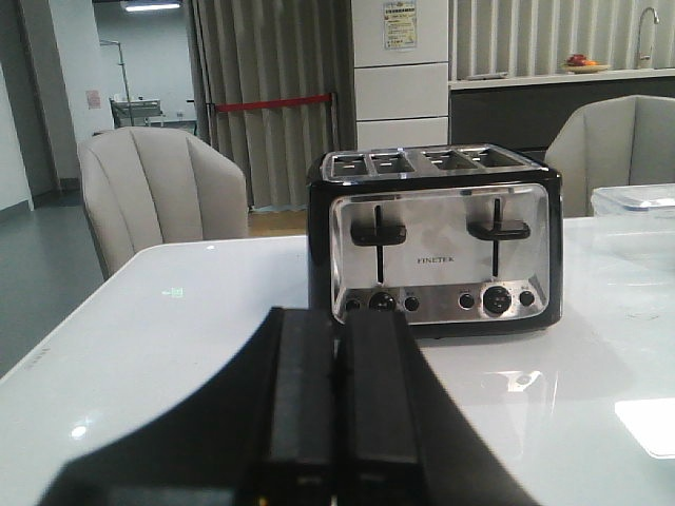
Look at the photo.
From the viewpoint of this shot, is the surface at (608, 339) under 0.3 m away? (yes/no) No.
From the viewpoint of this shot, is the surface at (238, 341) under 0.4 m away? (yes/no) No.
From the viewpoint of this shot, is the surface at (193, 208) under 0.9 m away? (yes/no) No.
